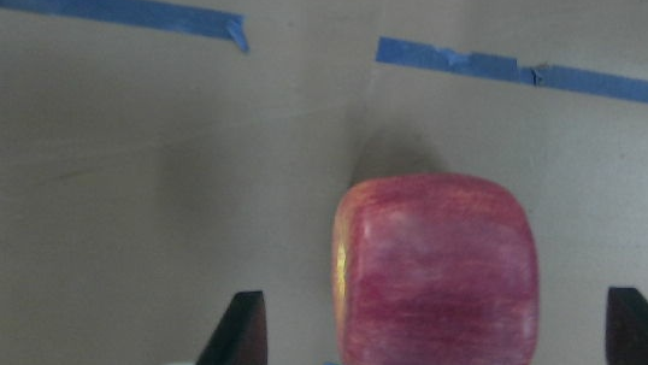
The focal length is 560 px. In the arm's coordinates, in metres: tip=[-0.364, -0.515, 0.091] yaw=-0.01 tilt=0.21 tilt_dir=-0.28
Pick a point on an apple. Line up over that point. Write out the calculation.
Apple: at (435, 262)
Going straight down, the gripper lands at: (411, 262)
Offset right in the image ≈ 0.008 m
Offset up in the image ≈ -0.001 m
Image right, in the arm's axes = (cos(yaw), sin(yaw)) = (cos(-0.01), sin(-0.01)) = (1.000, -0.010)
Image up, in the arm's axes = (-sin(yaw), cos(yaw)) = (0.010, 1.000)
Move = offset right · image right + offset up · image up = 0.008 · (1.000, -0.010) + (-0.001) · (0.010, 1.000) = (0.008, -0.001) m
New position = tip + move = (-0.364, -0.515) + (0.008, -0.001) = (-0.356, -0.516) m
Length of the move = √(0.008² + (-0.001)²) = 0.008 m
Lined up already (within 0.02 m)? 0.008 < 0.02, so yes
